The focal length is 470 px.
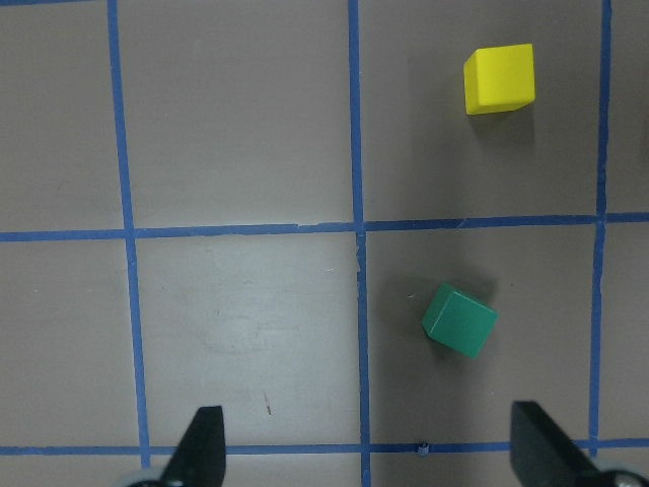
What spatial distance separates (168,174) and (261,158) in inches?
3.77

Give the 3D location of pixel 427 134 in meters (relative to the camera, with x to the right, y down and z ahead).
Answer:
(0.099, -0.110, 0.467)

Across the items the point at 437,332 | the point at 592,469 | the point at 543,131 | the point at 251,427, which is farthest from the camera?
the point at 251,427

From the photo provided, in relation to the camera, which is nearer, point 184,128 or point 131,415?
point 184,128

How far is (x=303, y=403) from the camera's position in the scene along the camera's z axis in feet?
1.640

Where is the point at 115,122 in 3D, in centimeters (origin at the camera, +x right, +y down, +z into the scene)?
(-21.4, -12.4, 47.5)

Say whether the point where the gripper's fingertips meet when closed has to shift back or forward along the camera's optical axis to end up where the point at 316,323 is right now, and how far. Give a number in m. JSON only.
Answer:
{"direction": "forward", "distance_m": 0.330}

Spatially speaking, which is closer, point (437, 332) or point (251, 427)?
point (437, 332)

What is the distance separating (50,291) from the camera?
0.495 metres

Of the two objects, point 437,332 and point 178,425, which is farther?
point 178,425

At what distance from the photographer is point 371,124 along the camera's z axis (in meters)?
0.467

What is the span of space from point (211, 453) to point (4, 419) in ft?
1.694

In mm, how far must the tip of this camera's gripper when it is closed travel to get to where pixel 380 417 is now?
364

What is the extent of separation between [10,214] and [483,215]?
0.487 m

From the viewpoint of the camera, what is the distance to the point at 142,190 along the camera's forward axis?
0.481 m

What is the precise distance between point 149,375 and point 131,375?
0.065 ft

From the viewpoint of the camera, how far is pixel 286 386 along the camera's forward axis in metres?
0.499

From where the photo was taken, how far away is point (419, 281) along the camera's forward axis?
1.583 ft

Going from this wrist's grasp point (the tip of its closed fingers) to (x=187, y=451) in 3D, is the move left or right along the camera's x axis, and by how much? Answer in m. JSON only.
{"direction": "left", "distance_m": 0.048}

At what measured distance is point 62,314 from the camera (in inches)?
19.59

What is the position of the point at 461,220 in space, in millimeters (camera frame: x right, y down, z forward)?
(136, -25, 475)

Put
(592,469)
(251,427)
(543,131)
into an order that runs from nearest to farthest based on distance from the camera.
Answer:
(592,469) < (543,131) < (251,427)

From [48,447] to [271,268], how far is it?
1.050 ft

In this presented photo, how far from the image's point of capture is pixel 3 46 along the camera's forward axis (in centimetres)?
47.0

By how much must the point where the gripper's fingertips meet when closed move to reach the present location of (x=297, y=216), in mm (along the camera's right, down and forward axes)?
(-43, -87, 319)

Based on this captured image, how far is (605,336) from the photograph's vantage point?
1.584 ft

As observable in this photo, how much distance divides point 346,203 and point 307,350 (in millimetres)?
159
